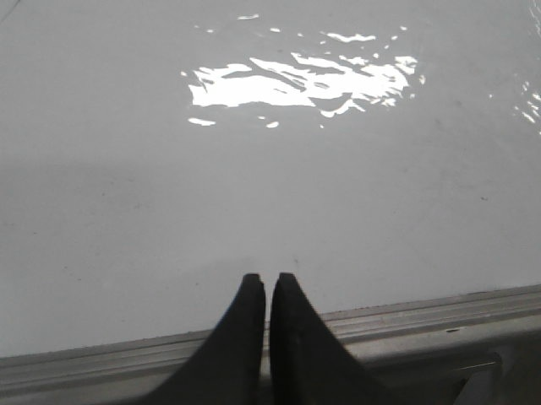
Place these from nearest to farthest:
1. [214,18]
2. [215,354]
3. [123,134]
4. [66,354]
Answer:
[215,354]
[66,354]
[123,134]
[214,18]

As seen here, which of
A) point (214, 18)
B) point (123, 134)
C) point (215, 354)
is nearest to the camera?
point (215, 354)

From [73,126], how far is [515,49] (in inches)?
8.17

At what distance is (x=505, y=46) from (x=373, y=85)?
0.075 metres

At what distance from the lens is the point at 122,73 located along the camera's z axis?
16.4cm

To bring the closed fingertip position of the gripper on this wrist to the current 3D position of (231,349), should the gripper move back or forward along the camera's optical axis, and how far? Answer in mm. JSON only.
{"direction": "back", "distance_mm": 40}

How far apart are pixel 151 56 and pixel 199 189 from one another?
0.058 metres

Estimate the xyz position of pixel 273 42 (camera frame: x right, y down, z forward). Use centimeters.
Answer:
(0.1, -6.2, 18.2)

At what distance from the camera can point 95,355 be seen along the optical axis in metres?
0.139

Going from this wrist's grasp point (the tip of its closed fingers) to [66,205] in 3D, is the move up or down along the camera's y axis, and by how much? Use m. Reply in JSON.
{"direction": "up", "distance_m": 0.026}

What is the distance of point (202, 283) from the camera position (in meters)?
0.153

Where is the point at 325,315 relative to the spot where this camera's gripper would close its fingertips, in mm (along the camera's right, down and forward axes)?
(21, 17, 45)

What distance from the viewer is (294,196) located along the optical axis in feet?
0.560

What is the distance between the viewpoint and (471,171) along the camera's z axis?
191 mm

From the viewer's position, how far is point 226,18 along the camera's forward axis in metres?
0.182

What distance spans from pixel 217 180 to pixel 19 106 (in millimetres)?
76

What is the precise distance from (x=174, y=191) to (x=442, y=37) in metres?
0.149

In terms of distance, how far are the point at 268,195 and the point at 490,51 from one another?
13.6 centimetres

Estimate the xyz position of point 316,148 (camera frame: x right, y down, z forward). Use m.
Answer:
(0.020, -0.016, 0.178)

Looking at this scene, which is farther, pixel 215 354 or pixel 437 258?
pixel 437 258

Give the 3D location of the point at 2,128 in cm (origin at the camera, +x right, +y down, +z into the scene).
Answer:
(-9.6, -2.0, 15.0)

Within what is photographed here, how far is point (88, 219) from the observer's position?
15.0 centimetres

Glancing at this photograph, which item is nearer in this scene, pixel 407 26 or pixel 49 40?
pixel 49 40

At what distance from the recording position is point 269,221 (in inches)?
6.48

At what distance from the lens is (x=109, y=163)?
0.510ft

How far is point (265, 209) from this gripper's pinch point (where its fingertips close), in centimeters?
5.4

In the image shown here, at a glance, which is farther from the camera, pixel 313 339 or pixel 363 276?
pixel 363 276
